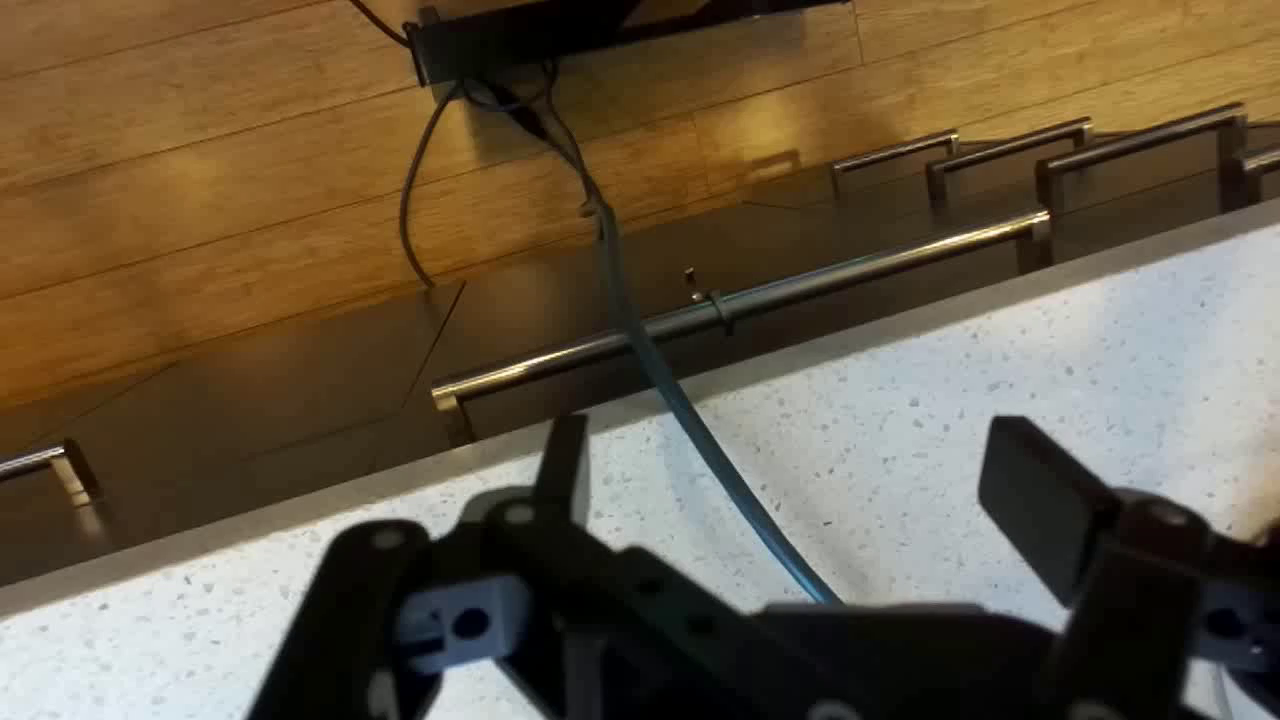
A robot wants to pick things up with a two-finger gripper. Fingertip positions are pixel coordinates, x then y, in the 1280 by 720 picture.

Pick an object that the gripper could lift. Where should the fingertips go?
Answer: [[709, 513], [768, 469]]

